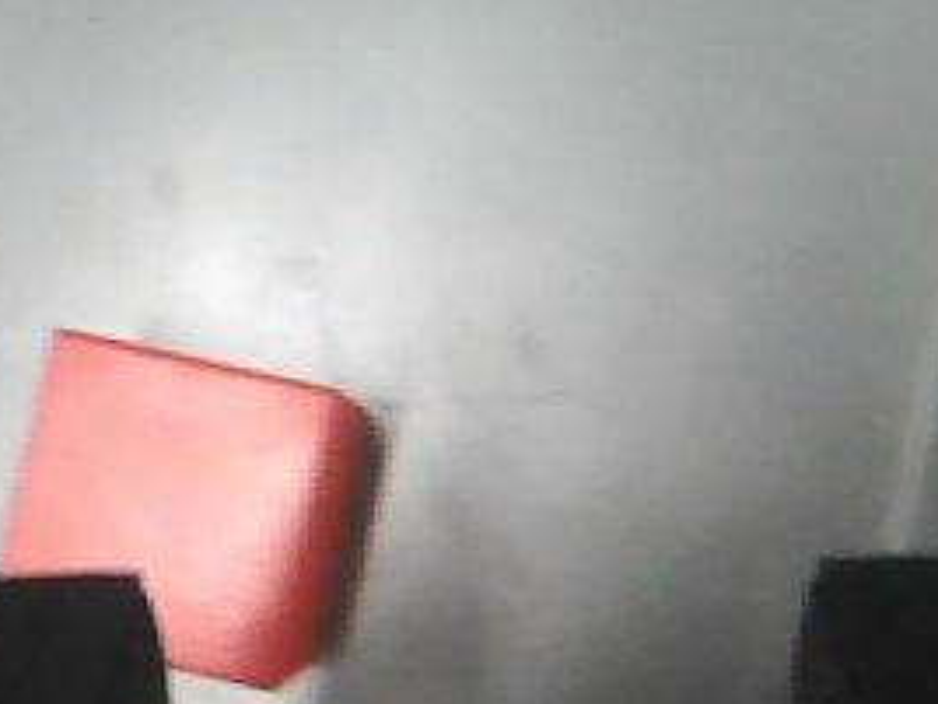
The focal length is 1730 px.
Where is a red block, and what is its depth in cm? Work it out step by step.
Pixel: (197, 478)
Endpoints: (19, 473), (350, 549)
Size in pixels = √((350 − 19)² + (549 − 473)²) = 340 px
Real size ≈ 3.8 cm
Depth = focal length × real size ÷ size in pixels = 1730 × 3.8 ÷ 340 = 19.3 cm
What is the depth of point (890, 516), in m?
0.227
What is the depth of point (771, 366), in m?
0.230
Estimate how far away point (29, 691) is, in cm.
9.8
